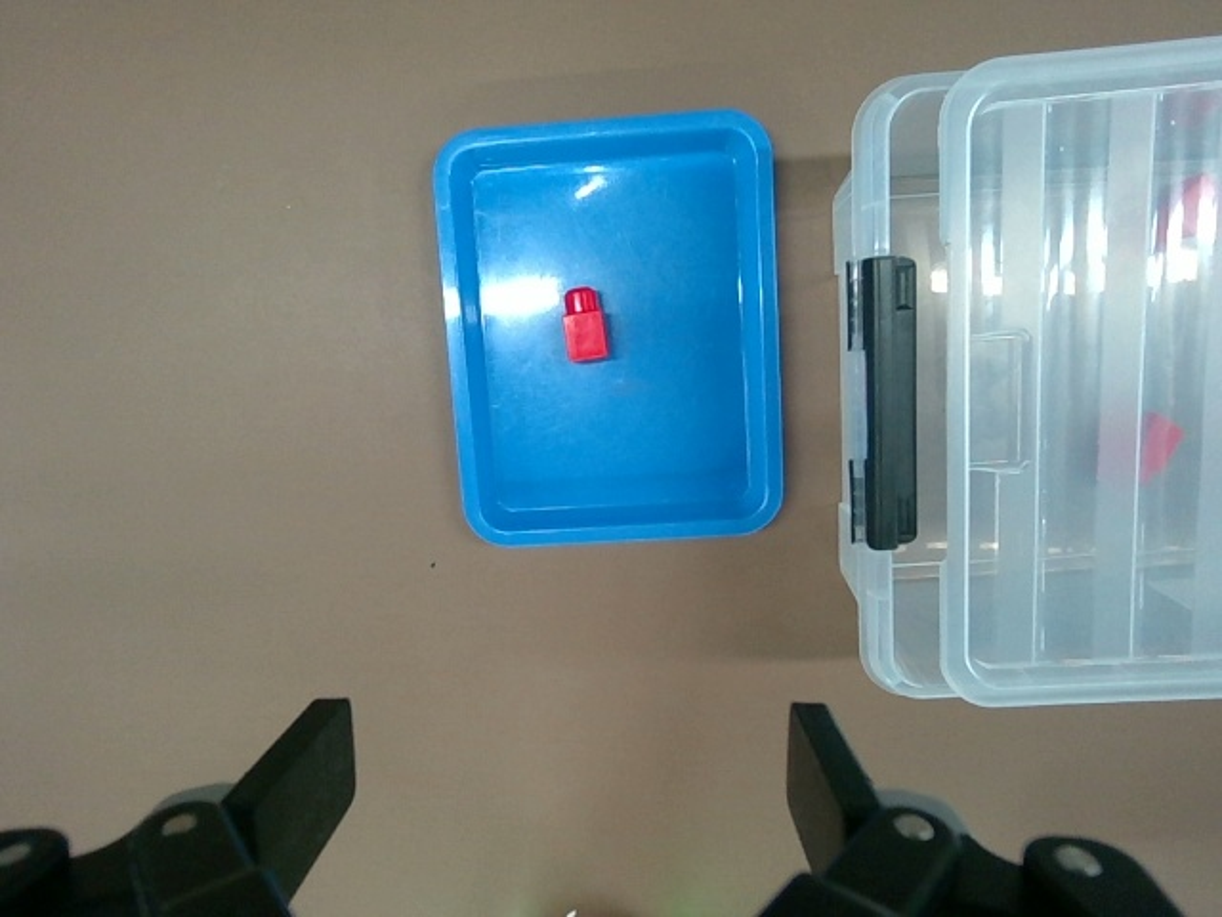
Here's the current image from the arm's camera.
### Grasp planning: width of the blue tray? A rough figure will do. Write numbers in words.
two hundred sixty-three millimetres

